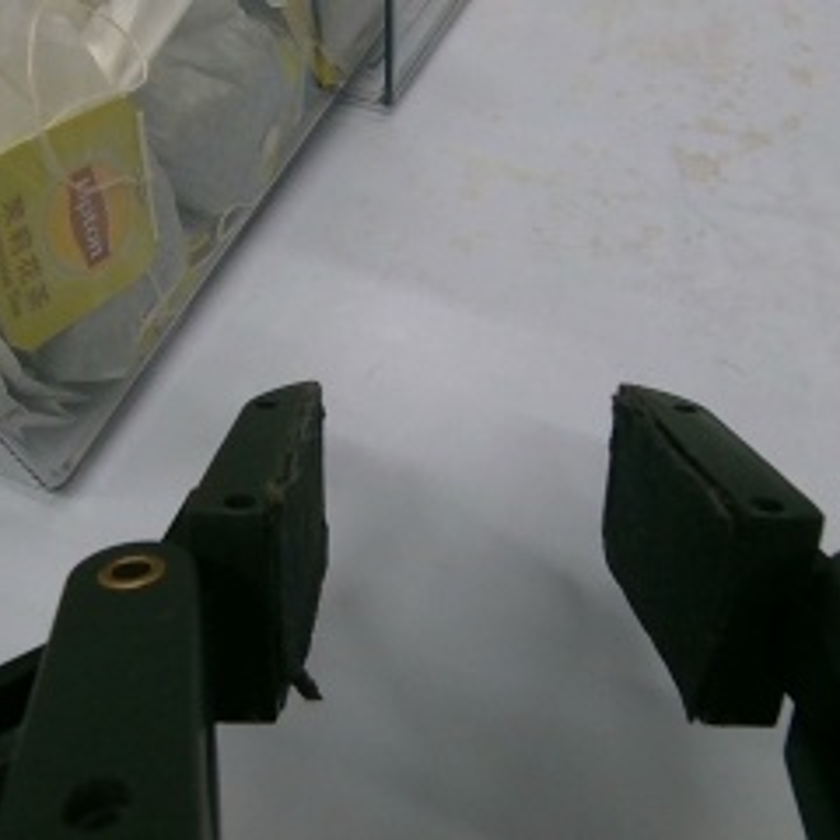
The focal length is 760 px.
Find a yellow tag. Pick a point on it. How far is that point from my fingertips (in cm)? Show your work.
Where the fingertips would meet: at (465, 464), depth ≈ 11.2 cm
Yellow tag: at (57, 201), depth ≈ 10.1 cm
Ahead = object depth - fingertip depth = 10.1 - 11.2 = -1.1 cm
Right of the fingertips ≈ -5.5 cm
Down from the fingertips ≈ -3.6 cm
Distance = √(ahead² + right² + down²) = √((-1.1)² + (-5.5)² + (-3.6)²) = 6.7 cm
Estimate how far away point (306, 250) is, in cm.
15.6
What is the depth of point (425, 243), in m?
0.16
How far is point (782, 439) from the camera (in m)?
0.13
